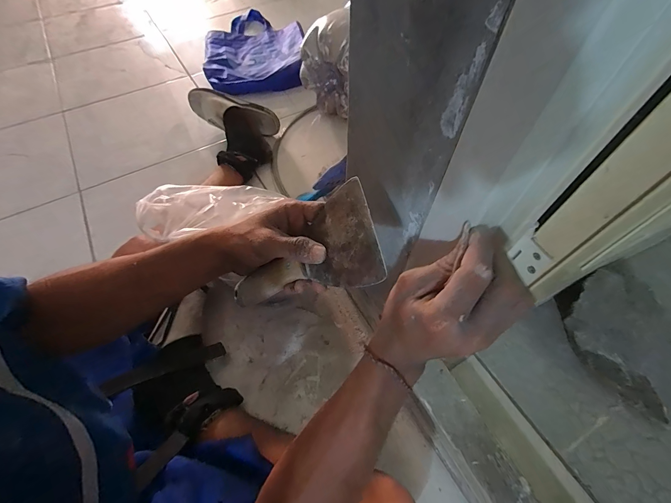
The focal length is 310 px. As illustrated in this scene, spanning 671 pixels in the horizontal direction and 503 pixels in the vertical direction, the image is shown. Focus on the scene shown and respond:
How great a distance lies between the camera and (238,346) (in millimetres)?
560

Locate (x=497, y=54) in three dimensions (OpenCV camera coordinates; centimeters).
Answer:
(7.9, -9.6, 15.1)

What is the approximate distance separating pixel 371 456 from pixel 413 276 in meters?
0.153

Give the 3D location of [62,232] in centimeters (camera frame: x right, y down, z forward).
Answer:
(-63.7, -4.5, 71.9)

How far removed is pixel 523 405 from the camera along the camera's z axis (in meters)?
0.523

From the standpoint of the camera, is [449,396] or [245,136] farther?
[245,136]

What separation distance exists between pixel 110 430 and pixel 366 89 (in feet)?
1.429

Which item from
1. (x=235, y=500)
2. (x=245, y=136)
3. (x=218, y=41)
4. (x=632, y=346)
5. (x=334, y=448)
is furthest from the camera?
(x=218, y=41)

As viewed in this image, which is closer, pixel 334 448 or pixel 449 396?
pixel 334 448

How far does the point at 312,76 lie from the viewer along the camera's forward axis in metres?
0.835

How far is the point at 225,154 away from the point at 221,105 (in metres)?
0.158

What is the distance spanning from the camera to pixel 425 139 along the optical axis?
0.224 m

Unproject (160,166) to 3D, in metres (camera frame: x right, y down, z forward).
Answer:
(-0.475, -0.230, 0.835)

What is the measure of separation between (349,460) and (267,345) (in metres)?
0.344

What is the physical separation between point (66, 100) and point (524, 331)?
4.861 ft

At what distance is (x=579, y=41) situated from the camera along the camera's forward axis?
120 millimetres

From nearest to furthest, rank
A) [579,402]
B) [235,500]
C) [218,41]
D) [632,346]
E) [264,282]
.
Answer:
[264,282]
[235,500]
[632,346]
[579,402]
[218,41]

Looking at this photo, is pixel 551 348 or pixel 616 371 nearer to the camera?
pixel 616 371

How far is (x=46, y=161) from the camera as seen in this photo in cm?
84.8

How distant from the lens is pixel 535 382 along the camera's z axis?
53.8 centimetres

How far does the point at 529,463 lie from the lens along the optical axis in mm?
468

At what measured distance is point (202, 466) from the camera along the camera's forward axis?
1.284 feet

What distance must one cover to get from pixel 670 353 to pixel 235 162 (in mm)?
902
